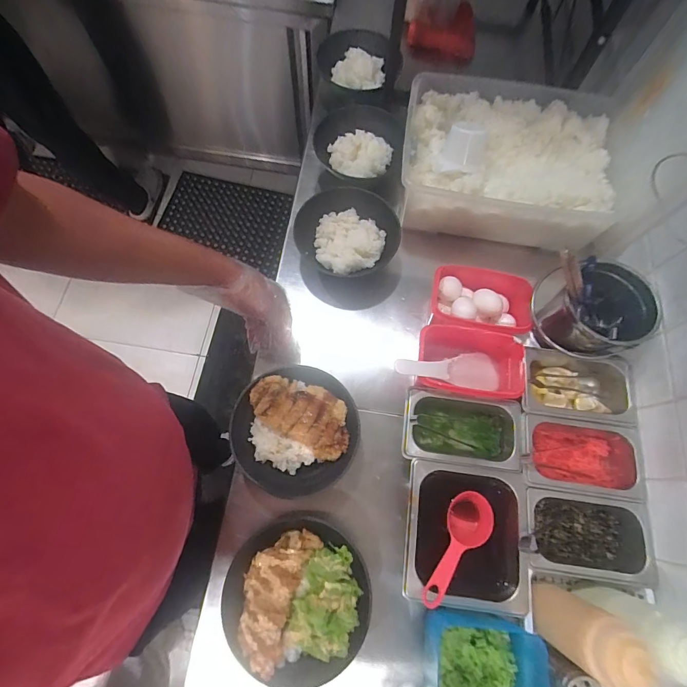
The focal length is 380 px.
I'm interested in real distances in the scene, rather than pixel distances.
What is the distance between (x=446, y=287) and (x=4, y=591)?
0.598 meters

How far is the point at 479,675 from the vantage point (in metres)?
0.479

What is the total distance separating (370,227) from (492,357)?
0.310 m

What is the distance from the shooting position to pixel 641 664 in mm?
367

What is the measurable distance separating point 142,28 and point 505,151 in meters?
1.258

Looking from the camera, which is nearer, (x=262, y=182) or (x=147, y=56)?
(x=147, y=56)

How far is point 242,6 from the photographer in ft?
3.624

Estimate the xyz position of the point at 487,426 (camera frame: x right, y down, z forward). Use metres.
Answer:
(0.225, 0.130, 0.593)

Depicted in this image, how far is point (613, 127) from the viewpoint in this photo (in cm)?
69.9

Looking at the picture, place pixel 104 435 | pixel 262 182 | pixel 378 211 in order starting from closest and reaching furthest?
pixel 104 435
pixel 378 211
pixel 262 182

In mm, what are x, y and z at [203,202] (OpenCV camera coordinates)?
(-611, -616, 1647)

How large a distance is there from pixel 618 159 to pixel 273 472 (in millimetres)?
775

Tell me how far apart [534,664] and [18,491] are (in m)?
0.574

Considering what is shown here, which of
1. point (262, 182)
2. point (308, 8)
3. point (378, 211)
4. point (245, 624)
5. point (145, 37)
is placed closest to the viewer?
point (245, 624)

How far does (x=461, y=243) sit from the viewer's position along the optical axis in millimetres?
738

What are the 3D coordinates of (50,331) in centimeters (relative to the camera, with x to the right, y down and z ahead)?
(-21.0, -0.8, 27.1)

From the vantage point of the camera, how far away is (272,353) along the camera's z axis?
2.117ft

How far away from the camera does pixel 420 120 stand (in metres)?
0.744

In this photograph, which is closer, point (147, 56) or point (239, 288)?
point (239, 288)

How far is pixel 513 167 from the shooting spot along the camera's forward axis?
716mm

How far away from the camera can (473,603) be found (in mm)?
485

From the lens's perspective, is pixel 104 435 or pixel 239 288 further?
pixel 239 288

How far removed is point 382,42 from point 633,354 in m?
0.804
